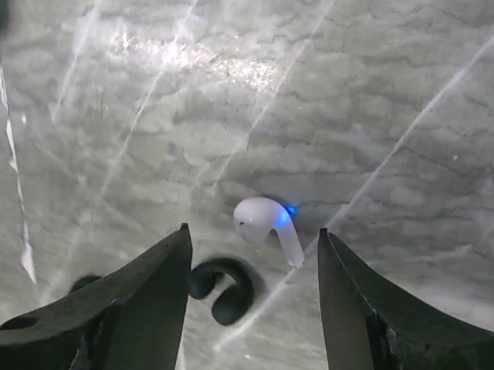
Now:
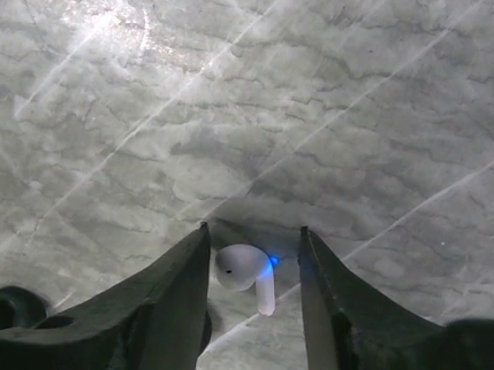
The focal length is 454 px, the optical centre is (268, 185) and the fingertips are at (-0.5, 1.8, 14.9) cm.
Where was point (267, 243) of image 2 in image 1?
[279, 192]
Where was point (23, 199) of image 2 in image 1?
[77, 193]
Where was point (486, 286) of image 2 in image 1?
out of view
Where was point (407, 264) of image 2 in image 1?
[424, 189]
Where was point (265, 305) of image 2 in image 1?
[294, 257]
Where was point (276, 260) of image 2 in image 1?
[294, 209]
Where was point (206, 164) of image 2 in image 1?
[205, 126]
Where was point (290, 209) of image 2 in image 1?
[290, 153]
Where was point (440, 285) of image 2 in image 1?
[468, 206]
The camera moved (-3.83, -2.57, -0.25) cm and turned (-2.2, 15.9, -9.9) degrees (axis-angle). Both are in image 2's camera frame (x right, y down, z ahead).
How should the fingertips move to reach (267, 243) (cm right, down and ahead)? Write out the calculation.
In image 1: (279, 192)
Lens distortion: small
Corrected for the turn = (279, 192) rotated by (2.2, -15.9, 9.9) degrees = (151, 165)
Shift in x = 151 − 267 = -116 px
Pixels from centre = 151 − 268 = -117 px
Depth = (focal length × move right − pixels from centre × move ahead) / shift = (454 × (-3.83) − (-117) × (-0.25)) / (-116) = (-1738.82 − 29.25) / (-116) = -1768.07 / (-116) = 15.2 cm
Right of the camera = (x − centre x) × depth / focal length = (267 − 268) × 15.2 / 454 = 0.0 cm
Down from the camera = (y − centre y) × depth / focal length = (243 − 185) × 15.2 / 454 = 1.9 cm
From the fingertips = (right, down, depth) − fingertips = (0.0, 1.9, 15.2) − (-0.5, 1.8, 14.9) = (0.5, 0.1, 0.3) cm
Is that point where the fingertips would close? yes
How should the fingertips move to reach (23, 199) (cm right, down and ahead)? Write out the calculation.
In image 1: (77, 193)
Lens distortion: small
Corrected for the turn = (77, 193) rotated by (2.2, -15.9, 9.9) degrees = (-92, 124)
Shift in x = -92 − 23 = -115 px
Pixels from centre = -92 − 268 = -360 px
Depth = (focal length × move right − pixels from centre × move ahead) / shift = (454 × (-3.83) − (-360) × (-0.25)) / (-115) = (-1738.82 − 90) / (-115) = -1828.82 / (-115) = 15.9 cm
Right of the camera = (x − centre x) × depth / focal length = (23 − 268) × 15.9 / 454 = -8.6 cm
Down from the camera = (y − centre y) × depth / focal length = (199 − 185) × 15.9 / 454 = 0.5 cm
From the fingertips = (right, down, depth) − fingertips = (-8.6, 0.5, 15.9) − (-0.5, 1.8, 14.9) = (-8.1, -1.3, 1.0) cm
Is that point where the fingertips would close? no
